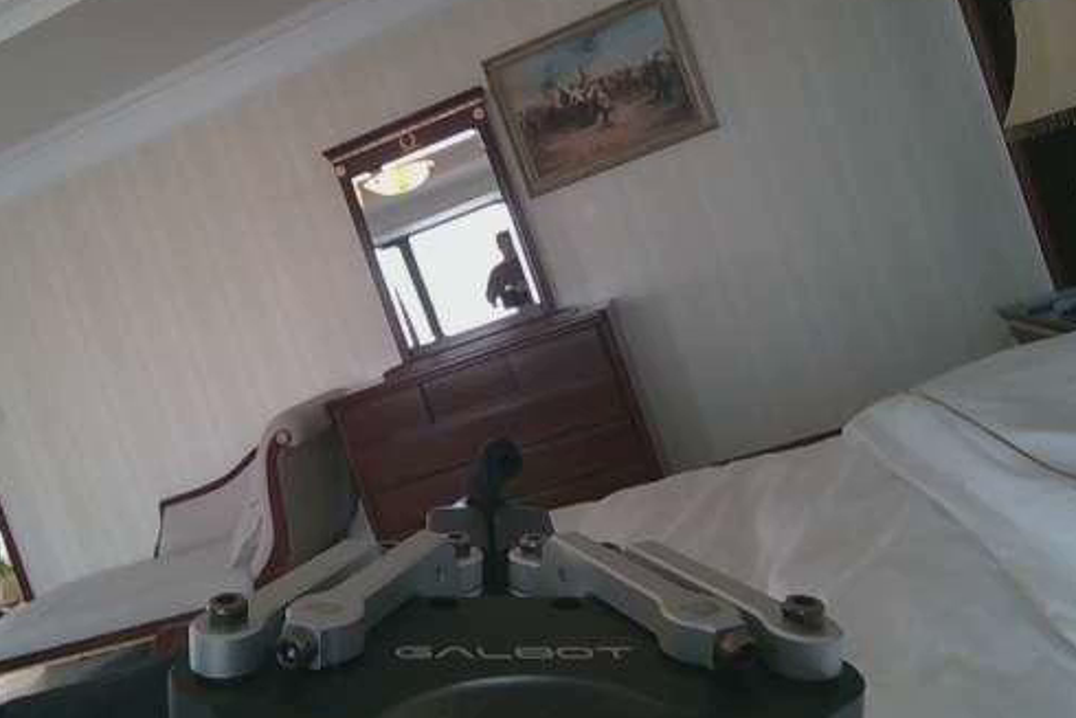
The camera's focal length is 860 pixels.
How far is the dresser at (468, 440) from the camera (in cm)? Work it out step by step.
Actual size ≈ 112.8 cm
Edge pixels: (355, 478), (630, 387)
Size in pixels = √((630 - 355)² + (478 - 387)²) = 290 px
Distance = focal length × actual size / size in pixels = 860 × 112.8 / 290 = 334.5 cm
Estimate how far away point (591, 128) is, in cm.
352.3
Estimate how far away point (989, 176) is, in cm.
321.3
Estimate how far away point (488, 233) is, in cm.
365.7
